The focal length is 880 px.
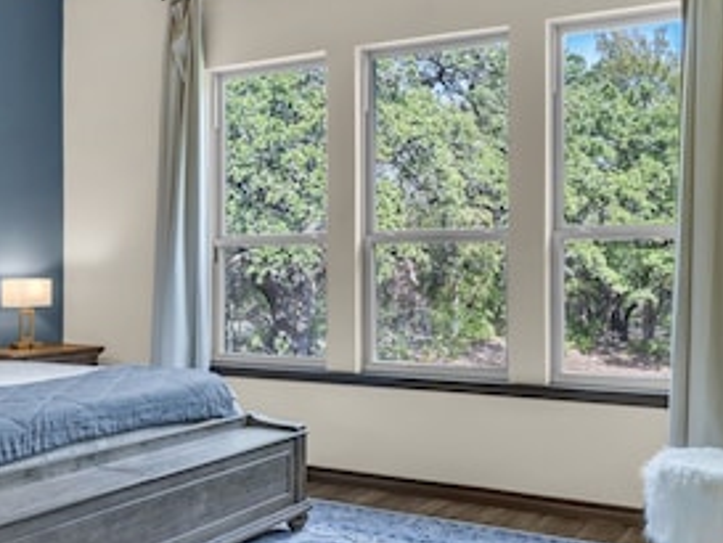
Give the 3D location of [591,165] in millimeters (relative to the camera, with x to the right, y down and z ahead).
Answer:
(1071, -495, 4070)

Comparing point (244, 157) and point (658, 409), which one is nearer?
point (658, 409)

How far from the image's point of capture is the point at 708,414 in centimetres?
354

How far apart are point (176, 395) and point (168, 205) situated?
68.3 inches

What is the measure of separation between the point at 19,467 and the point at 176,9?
308 cm

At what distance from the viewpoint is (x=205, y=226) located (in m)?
5.04

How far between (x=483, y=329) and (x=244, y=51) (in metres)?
2.05

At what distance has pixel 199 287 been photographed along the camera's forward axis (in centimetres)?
499

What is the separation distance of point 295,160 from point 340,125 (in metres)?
0.38

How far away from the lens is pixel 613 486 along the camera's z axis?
3946 mm

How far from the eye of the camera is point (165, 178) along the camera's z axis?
506 cm

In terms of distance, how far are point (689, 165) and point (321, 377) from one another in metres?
2.16

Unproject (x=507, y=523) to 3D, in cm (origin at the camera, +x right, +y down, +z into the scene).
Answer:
(64, 110, 390)

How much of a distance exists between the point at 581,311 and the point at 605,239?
356 mm

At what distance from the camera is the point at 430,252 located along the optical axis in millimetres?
4518

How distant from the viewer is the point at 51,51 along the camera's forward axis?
5527 millimetres

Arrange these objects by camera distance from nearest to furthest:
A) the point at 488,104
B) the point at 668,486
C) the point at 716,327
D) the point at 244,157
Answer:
1. the point at 668,486
2. the point at 716,327
3. the point at 488,104
4. the point at 244,157

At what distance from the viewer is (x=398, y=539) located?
3677mm

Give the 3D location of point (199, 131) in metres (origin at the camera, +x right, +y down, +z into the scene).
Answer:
(-0.92, -0.80, 5.01)

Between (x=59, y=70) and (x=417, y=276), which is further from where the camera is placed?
(x=59, y=70)

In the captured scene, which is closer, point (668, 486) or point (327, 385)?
point (668, 486)

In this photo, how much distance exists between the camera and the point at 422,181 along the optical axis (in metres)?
4.52

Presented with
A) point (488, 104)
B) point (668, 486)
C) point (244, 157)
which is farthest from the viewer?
point (244, 157)
